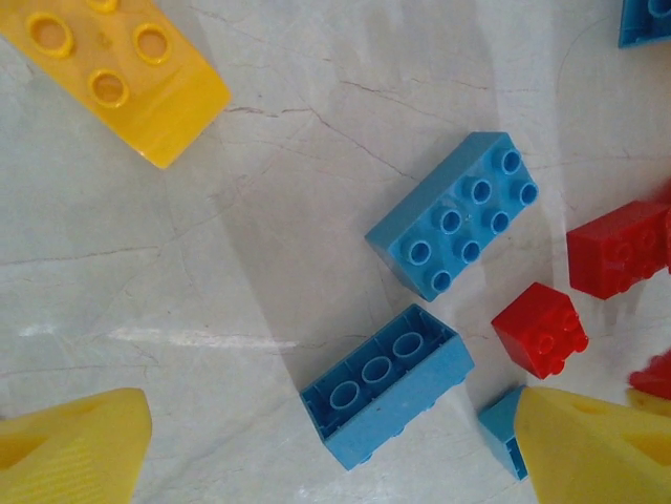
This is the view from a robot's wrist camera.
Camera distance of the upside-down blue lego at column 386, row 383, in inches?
6.2 in
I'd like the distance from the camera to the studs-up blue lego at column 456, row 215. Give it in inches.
5.8 in
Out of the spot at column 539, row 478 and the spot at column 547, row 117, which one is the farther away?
the spot at column 547, row 117
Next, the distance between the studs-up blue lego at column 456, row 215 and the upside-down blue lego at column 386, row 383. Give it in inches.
2.7 in
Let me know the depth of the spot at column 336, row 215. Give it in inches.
6.2 in
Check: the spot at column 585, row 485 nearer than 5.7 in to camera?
yep
